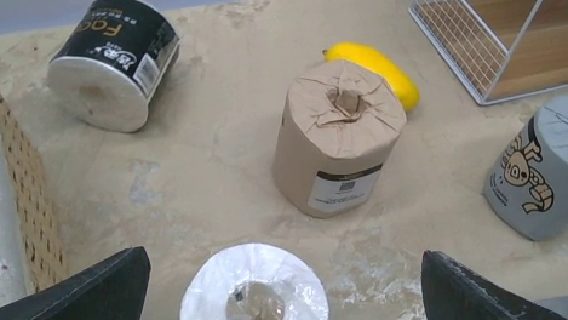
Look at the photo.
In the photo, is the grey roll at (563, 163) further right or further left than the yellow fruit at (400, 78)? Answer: Right
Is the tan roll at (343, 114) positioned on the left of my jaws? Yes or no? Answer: No
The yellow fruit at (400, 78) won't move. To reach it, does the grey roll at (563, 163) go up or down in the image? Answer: Up
